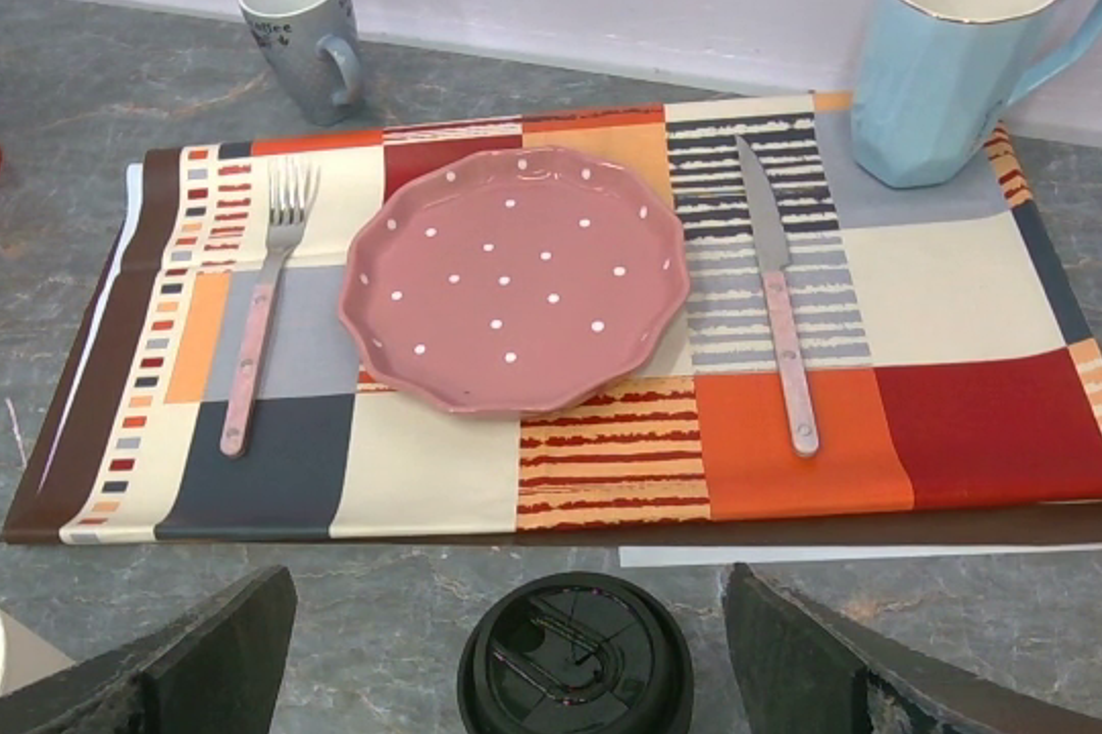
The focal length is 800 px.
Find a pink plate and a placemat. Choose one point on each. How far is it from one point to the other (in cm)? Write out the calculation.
Pink plate: at (515, 280), depth ≈ 45.8 cm
Placemat: at (964, 390), depth ≈ 39.5 cm
Difference in the image plane ≈ 23.5 cm
Depth difference = 45.8 − 39.5 = 6.3 cm
Distance = √(difference in the image plane² + depth difference²) = √(23.5² + 6.3²) = 24.3 cm
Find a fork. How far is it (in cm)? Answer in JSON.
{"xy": [292, 182], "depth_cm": 52.9}
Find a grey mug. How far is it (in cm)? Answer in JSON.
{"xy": [303, 23], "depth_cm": 48.8}
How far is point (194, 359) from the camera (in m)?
0.470
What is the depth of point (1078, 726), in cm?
7.7
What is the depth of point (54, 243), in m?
0.540
